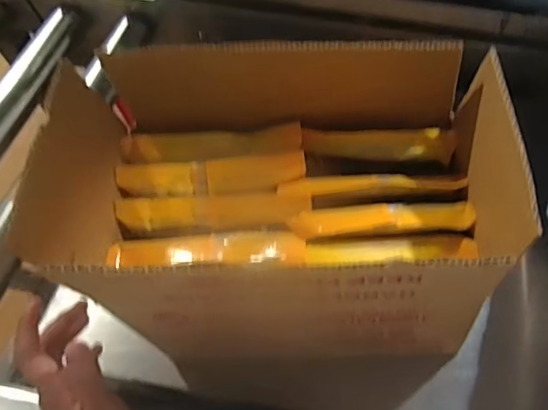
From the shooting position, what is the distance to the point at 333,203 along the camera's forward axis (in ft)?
1.33

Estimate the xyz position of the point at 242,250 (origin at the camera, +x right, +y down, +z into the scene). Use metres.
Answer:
(-0.020, 0.034, 0.400)

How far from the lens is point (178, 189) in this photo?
0.43 meters

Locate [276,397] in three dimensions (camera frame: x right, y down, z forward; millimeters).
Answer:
(7, 196, 537)

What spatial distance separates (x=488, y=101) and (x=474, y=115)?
0.088ft

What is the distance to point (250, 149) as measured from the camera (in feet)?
1.45

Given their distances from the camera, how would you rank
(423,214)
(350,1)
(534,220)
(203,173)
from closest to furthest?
(534,220) → (423,214) → (203,173) → (350,1)

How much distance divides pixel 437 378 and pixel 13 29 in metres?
0.78

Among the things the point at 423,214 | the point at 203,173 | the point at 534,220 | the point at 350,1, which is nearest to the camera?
the point at 534,220

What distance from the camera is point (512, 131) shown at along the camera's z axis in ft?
1.01

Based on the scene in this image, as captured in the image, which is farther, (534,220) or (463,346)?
(463,346)

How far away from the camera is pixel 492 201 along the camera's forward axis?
0.34m

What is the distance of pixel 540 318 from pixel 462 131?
30.4 cm

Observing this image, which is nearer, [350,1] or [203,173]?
[203,173]

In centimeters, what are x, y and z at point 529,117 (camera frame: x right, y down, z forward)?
(35.8, -12.4, 66.8)

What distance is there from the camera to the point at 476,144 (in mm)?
363

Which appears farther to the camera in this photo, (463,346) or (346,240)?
(463,346)

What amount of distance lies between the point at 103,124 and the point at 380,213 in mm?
225

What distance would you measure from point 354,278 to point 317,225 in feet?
0.32

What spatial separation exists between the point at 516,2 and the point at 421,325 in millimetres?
342

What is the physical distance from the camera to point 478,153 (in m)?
0.36

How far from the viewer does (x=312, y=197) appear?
1.321 feet

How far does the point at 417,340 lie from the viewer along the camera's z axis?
413 mm
